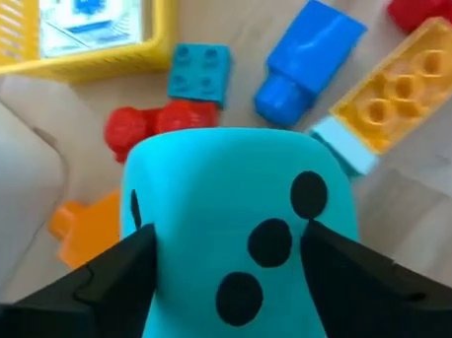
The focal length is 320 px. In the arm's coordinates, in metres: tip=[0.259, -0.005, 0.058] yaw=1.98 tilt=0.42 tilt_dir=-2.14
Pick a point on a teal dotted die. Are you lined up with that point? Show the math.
Teal dotted die: at (233, 227)
Where the gripper would land: (230, 236)
Error right in the picture ≈ 0.004 m
Error up in the picture ≈ 0.006 m
Picture right, in the arm's axes = (cos(yaw), sin(yaw)) = (cos(1.98), sin(1.98)) = (-0.398, 0.917)
Picture up, in the arm's axes = (-sin(yaw), cos(yaw)) = (-0.917, -0.398)
Move = error right * picture right + error up * picture up = 0.004 * (-0.398, 0.917) + 0.006 * (-0.917, -0.398) = (-0.007, 0.001) m
Target = tip + move = (0.259, -0.005) + (-0.007, 0.001) = (0.252, -0.004) m
Length of the move = sqrt((-0.007)^2 + 0.001^2) = 0.007 m
Lined up (within 0.02 m)? 0.007 < 0.02, so yes
